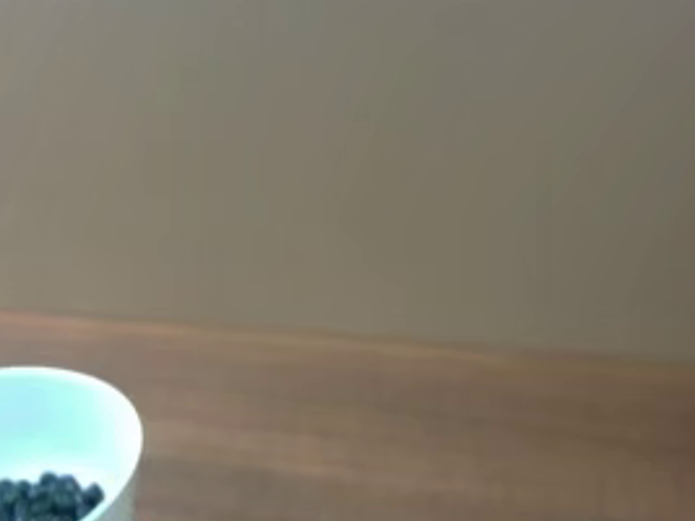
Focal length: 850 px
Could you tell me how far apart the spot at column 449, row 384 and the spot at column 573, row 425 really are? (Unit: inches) 3.8 in
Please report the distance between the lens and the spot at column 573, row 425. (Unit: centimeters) 58.7 cm
